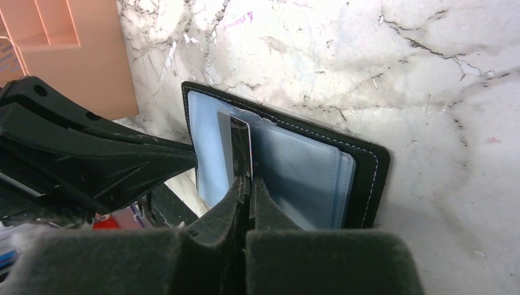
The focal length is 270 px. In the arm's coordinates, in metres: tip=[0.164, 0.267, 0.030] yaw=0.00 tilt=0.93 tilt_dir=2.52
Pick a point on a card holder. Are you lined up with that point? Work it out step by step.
Card holder: at (354, 215)
Where the gripper would land if it went straight down: (276, 172)
Error right in the picture: about 0.055 m
Error up in the picture: about 0.000 m
Picture right, in the arm's axes = (cos(yaw), sin(yaw)) = (cos(0.00), sin(0.00)) = (1.000, 0.000)
Picture up, in the arm's axes = (-sin(yaw), cos(yaw)) = (0.000, 1.000)
Move = error right * picture right + error up * picture up = 0.055 * (1.000, 0.000) + 0.000 * (0.000, 1.000) = (0.055, 0.000) m
Goal = tip + move = (0.164, 0.267) + (0.055, 0.000) = (0.219, 0.267) m
Distance to move = sqrt(0.055^2 + 0.000^2) = 0.055 m
Lined up (within 0.02 m)? 0.055 >= 0.02, so no
